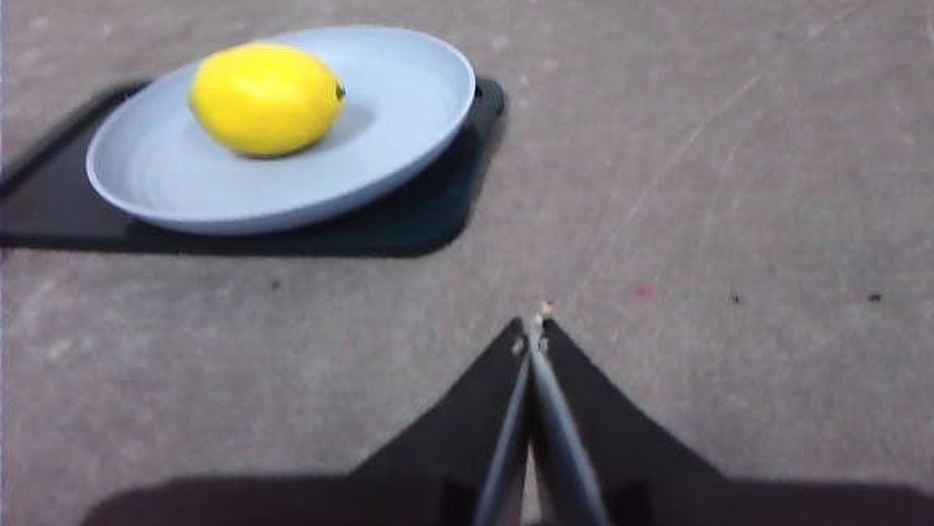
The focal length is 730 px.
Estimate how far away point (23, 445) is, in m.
0.265
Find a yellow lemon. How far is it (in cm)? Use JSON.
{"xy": [263, 99], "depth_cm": 36.2}
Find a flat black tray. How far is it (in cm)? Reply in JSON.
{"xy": [49, 200], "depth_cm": 38.5}
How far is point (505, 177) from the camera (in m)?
0.376
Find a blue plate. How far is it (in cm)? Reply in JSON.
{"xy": [391, 125], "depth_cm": 40.6}
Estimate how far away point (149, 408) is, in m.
0.275
